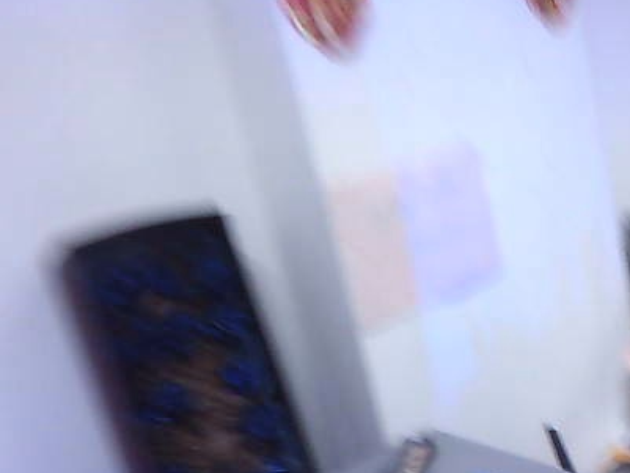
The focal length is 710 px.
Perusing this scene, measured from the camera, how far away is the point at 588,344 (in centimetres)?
122.5

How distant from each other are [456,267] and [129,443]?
0.519 m

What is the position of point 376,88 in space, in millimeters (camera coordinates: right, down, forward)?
(87, -208, 1020)

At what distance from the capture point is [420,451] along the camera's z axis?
0.788 m

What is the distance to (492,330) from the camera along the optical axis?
3.633 feet

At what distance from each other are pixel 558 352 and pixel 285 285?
484 millimetres

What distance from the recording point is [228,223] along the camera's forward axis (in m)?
0.994

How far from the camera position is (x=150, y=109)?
3.455ft

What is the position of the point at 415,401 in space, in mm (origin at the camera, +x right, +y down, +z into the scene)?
(147, 243, 1029)

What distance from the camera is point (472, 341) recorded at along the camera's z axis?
1086mm

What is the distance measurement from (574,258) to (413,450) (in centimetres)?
57.8

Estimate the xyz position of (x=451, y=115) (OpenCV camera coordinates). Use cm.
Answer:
(20.8, -18.4, 108.2)

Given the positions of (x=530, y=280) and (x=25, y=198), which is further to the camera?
(x=530, y=280)

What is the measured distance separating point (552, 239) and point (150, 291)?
65.6cm

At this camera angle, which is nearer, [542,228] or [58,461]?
[58,461]

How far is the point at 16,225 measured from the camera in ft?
3.164

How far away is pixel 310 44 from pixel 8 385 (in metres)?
0.583

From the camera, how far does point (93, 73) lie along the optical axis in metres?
1.019

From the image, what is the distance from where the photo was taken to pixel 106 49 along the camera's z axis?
102.8 centimetres

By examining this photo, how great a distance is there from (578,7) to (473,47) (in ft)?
0.894
